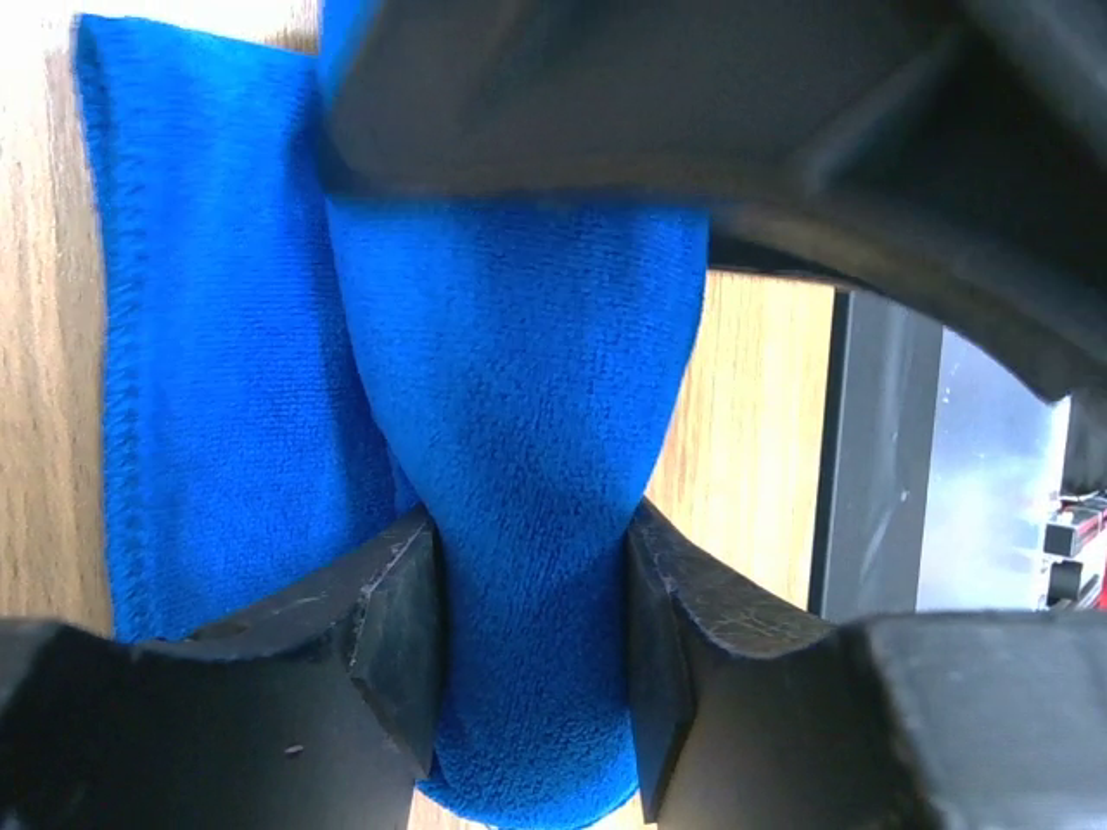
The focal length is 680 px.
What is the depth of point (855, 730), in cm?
3.7
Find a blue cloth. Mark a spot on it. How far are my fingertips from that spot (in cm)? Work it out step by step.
Where the fingertips would meet: at (531, 498), depth: about 14.9 cm
Blue cloth: at (324, 363), depth: about 13.5 cm
Ahead = object depth - fingertip depth = 13.5 - 14.9 = -1.4 cm
Right of the fingertips: about -4.1 cm
Down from the fingertips: about -2.8 cm
Total distance = sqrt(ahead^2 + right^2 + down^2) = sqrt((-1.4)^2 + (-4.1)^2 + (-2.8)^2) = 5.2 cm
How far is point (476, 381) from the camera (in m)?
0.11
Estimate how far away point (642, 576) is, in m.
0.10
